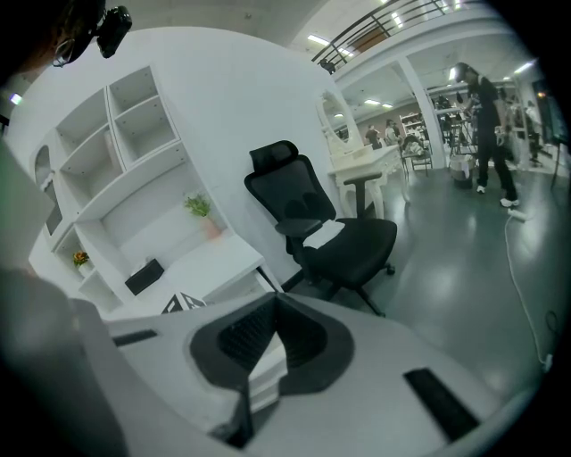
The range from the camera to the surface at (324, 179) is 121 centimetres.
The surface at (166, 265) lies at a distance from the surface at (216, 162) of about 71 centimetres.
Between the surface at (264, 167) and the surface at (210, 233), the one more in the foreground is the surface at (210, 233).
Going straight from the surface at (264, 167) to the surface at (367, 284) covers 111 centimetres.
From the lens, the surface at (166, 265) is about 67 centimetres away.
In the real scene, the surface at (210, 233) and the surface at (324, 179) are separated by 107 centimetres, point to point.
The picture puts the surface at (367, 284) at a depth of 87 centimetres.
